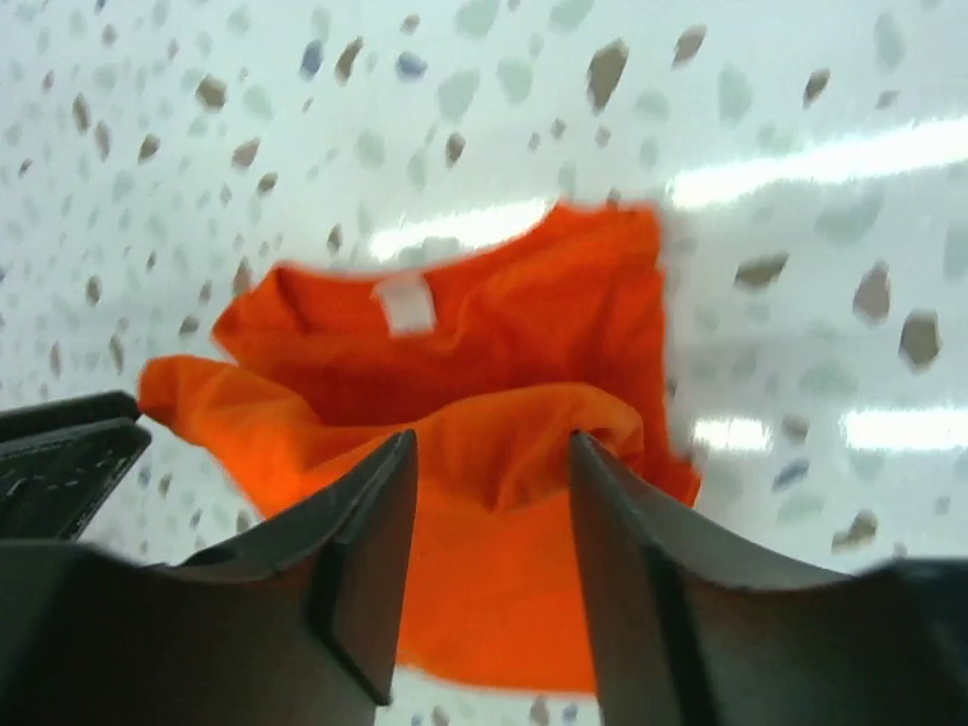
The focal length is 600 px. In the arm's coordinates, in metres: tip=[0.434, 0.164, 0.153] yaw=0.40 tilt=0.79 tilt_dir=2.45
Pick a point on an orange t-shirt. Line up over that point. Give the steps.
Orange t-shirt: pixel (542, 348)
Where the gripper would land: (610, 366)
Error right in the image: about -0.029 m
Error up in the image: about 0.007 m
Image right, in the arm's axes = (cos(yaw), sin(yaw)) = (cos(0.40), sin(0.40)) = (0.921, 0.389)
Image up, in the arm's axes = (-sin(yaw), cos(yaw)) = (-0.389, 0.921)
Move = error right * image right + error up * image up = -0.029 * (0.921, 0.389) + 0.007 * (-0.389, 0.921) = (-0.029, -0.005) m
Target = tip + move = (0.434, 0.164) + (-0.029, -0.005) = (0.405, 0.159) m
Length of the move = sqrt((-0.029)^2 + (-0.005)^2) = 0.029 m
Lined up before the move (within 0.02 m)? 0.029 >= 0.02, so no
